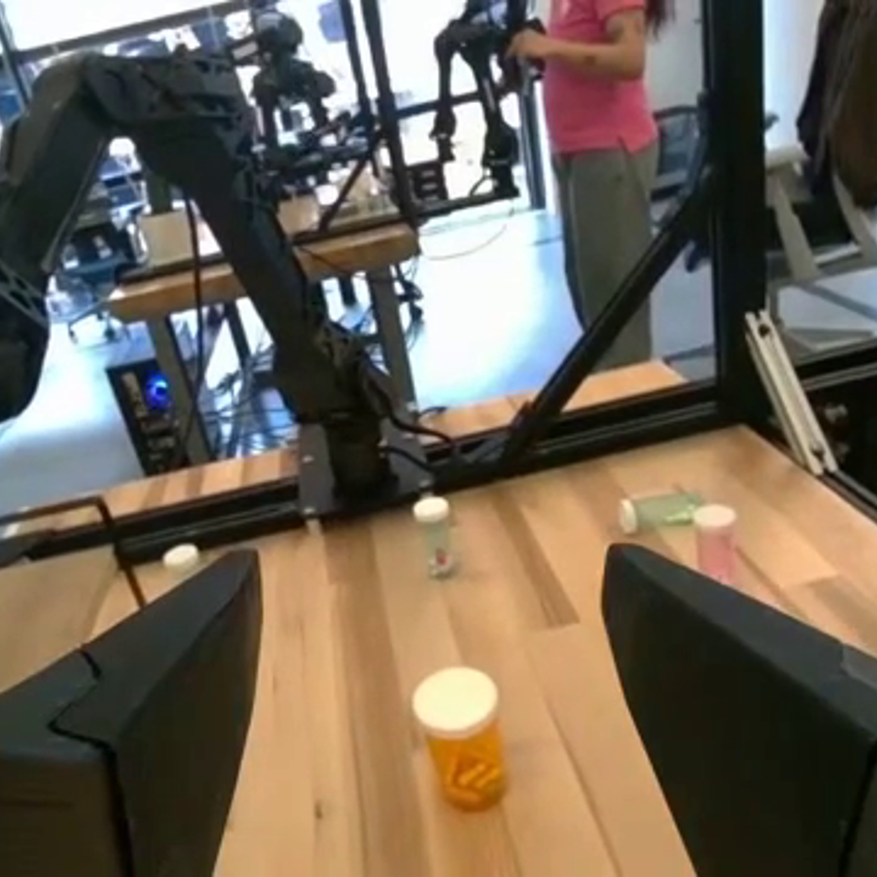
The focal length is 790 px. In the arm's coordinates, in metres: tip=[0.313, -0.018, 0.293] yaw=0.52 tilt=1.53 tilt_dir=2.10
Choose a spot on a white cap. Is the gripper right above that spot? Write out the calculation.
White cap: at (456, 695)
Going straight down, the gripper lands: below the picture
Gap right in the picture ≈ -0.007 m
Gap up in the picture ≈ 0.244 m
Picture right, in the arm's axes = (cos(yaw), sin(yaw)) = (cos(0.52), sin(0.52)) = (0.868, 0.497)
Picture up, in the arm's axes = (-sin(yaw), cos(yaw)) = (-0.497, 0.868)
Move = gap right × picture right + gap up × picture up = -0.007 × (0.868, 0.497) + 0.244 × (-0.497, 0.868) = (-0.127, 0.208) m
Target = tip + move = (0.313, -0.018) + (-0.127, 0.208) = (0.186, 0.190) m
Distance to move = √((-0.127)² + 0.208²) = 0.244 m
Lined up (within 0.02 m)? 0.244 ≥ 0.02, so no
